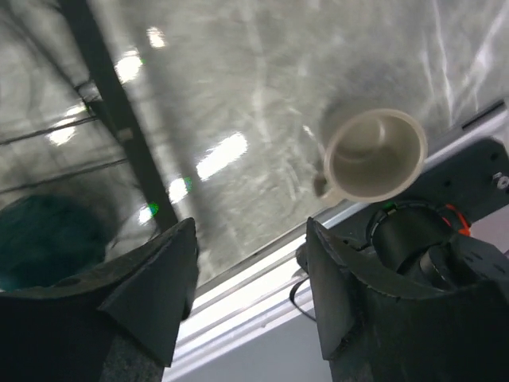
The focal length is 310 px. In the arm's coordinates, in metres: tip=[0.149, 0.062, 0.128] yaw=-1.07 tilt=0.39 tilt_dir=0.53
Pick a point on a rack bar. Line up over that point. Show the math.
Rack bar: at (119, 119)
Spot straight below the gripper: (257, 143)
Gap right in the image ≈ -0.082 m
Gap up in the image ≈ 0.036 m
Image right, in the arm's axes = (cos(yaw), sin(yaw)) = (cos(-1.07), sin(-1.07)) = (0.480, -0.877)
Image up, in the arm's axes = (-sin(yaw), cos(yaw)) = (0.877, 0.480)
Move = gap right * image right + gap up * image up = -0.082 * (0.480, -0.877) + 0.036 * (0.877, 0.480) = (-0.008, 0.089) m
New position = tip + move = (0.149, 0.062) + (-0.008, 0.089) = (0.141, 0.151) m
Distance to move = sqrt((-0.008)^2 + 0.089^2) = 0.089 m
Lined up already (within 0.02 m)? 0.089 >= 0.02, so no
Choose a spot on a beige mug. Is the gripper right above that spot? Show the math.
Beige mug: at (374, 155)
Spot straight below the gripper: (257, 143)
Gap right in the image ≈ 0.094 m
Gap up in the image ≈ -0.006 m
Image right, in the arm's axes = (cos(yaw), sin(yaw)) = (cos(-1.07), sin(-1.07)) = (0.480, -0.877)
Image up, in the arm's axes = (-sin(yaw), cos(yaw)) = (0.877, 0.480)
Move = gap right * image right + gap up * image up = 0.094 * (0.480, -0.877) + (-0.006) * (0.877, 0.480) = (0.040, -0.085) m
New position = tip + move = (0.149, 0.062) + (0.040, -0.085) = (0.189, -0.023) m
Distance to move = sqrt(0.040^2 + (-0.085)^2) = 0.094 m
Lined up (within 0.02 m)? 0.094 >= 0.02, so no
